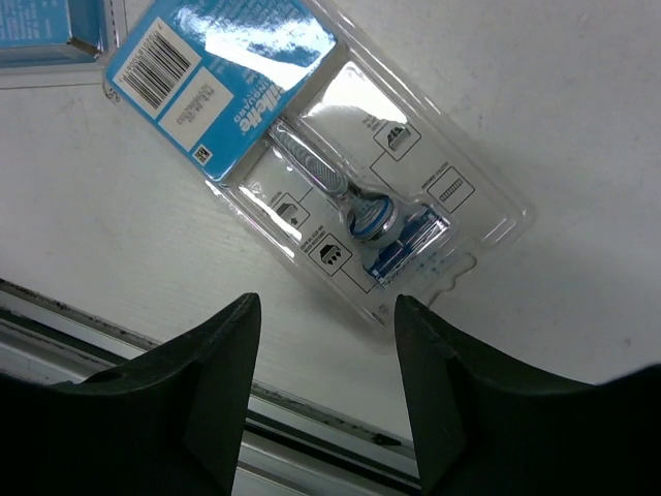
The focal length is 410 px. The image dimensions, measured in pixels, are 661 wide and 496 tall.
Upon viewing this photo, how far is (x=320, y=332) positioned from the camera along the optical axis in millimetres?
213

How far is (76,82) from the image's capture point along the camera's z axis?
0.661 feet

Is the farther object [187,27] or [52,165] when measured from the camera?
[52,165]

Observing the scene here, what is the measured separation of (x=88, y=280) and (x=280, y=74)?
155mm

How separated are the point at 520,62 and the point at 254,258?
153 mm

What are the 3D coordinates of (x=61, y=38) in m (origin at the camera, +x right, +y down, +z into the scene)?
(-0.118, -0.092, 0.177)

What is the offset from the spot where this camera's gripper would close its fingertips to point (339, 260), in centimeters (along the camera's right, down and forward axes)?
(0.8, -1.2, 5.5)

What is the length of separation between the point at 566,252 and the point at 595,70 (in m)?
0.081

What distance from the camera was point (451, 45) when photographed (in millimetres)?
178

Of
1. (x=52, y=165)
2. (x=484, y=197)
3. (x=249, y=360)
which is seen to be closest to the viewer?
(x=249, y=360)

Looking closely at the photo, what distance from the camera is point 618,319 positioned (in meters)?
0.194

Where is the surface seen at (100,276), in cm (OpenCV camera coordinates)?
(-12.5, 1.6, 22.2)

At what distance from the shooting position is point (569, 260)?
191mm

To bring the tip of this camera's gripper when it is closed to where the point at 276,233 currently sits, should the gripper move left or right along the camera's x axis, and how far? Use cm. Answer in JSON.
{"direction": "left", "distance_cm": 2.3}

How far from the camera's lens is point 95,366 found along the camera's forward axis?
9.18 inches

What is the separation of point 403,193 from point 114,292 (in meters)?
0.165

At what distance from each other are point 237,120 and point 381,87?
67mm

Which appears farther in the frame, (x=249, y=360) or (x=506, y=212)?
(x=506, y=212)

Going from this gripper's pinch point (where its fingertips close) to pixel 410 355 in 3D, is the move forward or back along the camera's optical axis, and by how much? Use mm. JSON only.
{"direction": "back", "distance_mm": 31}

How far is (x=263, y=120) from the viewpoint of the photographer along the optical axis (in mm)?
174

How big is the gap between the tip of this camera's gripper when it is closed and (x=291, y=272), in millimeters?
61

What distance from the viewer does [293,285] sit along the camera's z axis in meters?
0.210

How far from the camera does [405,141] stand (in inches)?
7.43

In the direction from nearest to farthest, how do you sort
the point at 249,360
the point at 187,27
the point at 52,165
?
the point at 249,360
the point at 187,27
the point at 52,165

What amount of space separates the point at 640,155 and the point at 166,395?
0.210 meters

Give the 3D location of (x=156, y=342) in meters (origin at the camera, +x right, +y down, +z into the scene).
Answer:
(-0.096, 0.054, 0.226)

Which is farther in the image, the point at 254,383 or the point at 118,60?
the point at 254,383
